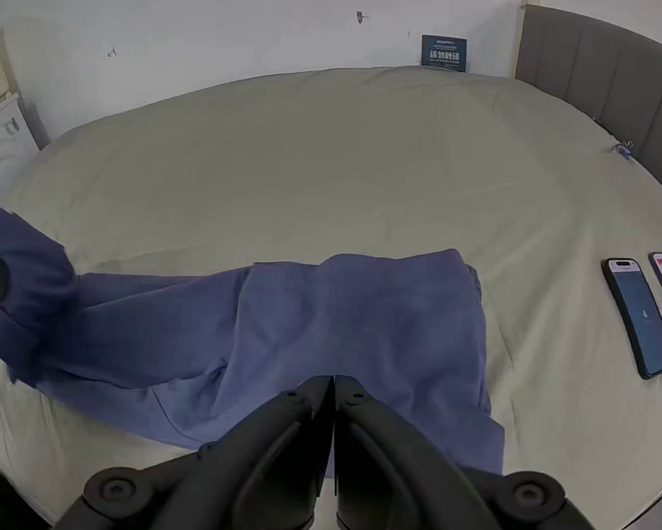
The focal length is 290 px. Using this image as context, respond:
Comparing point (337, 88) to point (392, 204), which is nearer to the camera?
point (392, 204)

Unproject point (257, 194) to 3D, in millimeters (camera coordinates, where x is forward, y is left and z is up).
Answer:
(343, 93, 87)

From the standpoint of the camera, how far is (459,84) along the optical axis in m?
0.620

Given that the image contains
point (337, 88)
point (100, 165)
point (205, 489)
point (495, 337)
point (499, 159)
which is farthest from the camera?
point (337, 88)

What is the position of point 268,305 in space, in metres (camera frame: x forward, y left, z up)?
(0.195, 0.044, -0.029)

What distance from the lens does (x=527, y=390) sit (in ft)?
0.576

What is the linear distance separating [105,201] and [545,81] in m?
1.154

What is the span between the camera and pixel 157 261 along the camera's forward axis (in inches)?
11.08

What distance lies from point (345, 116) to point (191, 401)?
504 millimetres

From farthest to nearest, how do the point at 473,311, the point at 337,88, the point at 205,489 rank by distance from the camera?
the point at 337,88
the point at 473,311
the point at 205,489

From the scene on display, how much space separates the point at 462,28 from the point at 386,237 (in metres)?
1.010

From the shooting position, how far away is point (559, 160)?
0.352 m

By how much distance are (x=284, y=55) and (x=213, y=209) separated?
2.684 feet

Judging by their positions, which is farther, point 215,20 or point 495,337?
point 215,20

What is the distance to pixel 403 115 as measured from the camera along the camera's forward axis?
47.3cm

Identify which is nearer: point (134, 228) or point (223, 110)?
point (134, 228)

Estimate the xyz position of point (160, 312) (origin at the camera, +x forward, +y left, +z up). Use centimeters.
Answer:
(19.3, 13.1, -3.8)

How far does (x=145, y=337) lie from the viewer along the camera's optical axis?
18.3 cm

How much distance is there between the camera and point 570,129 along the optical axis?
0.413 meters

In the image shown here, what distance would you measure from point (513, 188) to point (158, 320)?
41.7 centimetres

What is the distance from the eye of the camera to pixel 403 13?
0.698 metres

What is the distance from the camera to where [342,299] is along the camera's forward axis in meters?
0.185

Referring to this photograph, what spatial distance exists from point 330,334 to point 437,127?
0.425 meters
